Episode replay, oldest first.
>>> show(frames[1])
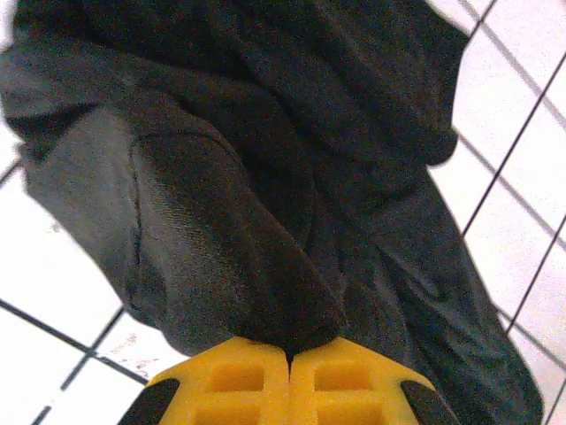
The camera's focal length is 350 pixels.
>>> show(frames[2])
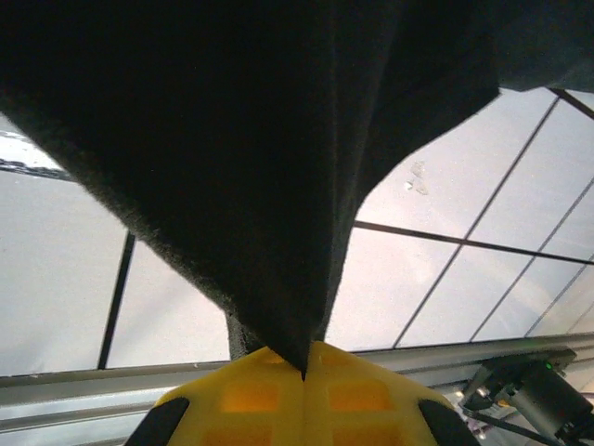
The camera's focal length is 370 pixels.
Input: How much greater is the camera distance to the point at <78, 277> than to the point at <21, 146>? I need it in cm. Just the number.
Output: 3.1
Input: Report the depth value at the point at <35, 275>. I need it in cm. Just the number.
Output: 13.7
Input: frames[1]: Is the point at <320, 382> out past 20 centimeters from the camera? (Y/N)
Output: N
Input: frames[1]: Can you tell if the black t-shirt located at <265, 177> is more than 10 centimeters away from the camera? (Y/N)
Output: Y
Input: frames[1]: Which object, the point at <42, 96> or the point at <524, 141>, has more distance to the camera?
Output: point at <524, 141>
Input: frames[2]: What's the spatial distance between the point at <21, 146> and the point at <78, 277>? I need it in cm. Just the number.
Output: 5.5
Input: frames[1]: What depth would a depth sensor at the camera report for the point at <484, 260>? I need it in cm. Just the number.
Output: 31.9
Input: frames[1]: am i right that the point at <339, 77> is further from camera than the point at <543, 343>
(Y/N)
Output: N
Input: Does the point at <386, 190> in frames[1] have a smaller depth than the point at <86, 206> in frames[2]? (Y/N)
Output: N
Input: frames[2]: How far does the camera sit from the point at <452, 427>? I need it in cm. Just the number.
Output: 5.7
